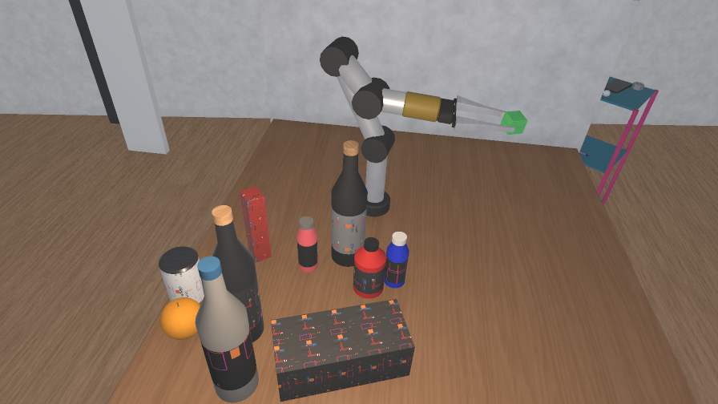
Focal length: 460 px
What's the 3D distance point (223,247) to the bottle located at (348,208)?
A: 28.3 cm B: 15.1 cm
A
So how far away from us is the bottle located at (348,208) in this picture?
A: 57.3 cm B: 35.3 cm C: 21.7 cm D: 93.2 cm
D
Estimate depth: point (558,111).
A: 65.2 cm B: 141.9 cm
B
